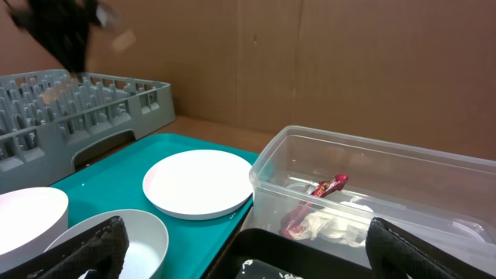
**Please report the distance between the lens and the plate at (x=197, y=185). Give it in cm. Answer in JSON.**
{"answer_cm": 42.1}

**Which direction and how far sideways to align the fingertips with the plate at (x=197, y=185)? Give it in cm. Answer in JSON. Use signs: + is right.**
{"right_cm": -8.3}

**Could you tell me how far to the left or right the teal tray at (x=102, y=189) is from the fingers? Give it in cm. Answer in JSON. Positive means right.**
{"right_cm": -23.9}

